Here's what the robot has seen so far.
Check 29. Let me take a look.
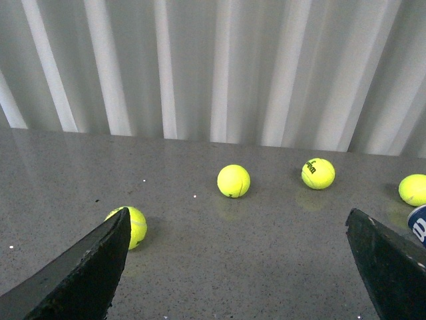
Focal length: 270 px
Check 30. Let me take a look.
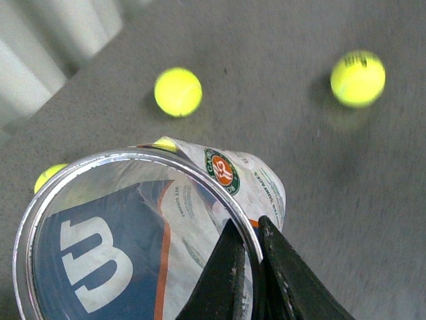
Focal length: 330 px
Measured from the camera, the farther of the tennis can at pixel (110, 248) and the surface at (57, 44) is the surface at (57, 44).
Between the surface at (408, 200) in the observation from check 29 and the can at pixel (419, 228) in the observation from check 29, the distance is 140 mm.
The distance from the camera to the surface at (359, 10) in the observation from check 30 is 567 mm.
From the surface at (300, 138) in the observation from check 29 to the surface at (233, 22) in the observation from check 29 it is 351 mm.
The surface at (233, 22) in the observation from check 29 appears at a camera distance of 588 mm.
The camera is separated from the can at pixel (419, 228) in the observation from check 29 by 434 mm.
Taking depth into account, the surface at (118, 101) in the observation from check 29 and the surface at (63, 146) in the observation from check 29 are 186 mm apart.
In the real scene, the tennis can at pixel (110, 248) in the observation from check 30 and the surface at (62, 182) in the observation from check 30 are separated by 35 mm, point to point.
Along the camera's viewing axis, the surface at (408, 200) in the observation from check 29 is 551 mm out.
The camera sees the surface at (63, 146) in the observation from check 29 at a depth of 691 mm.
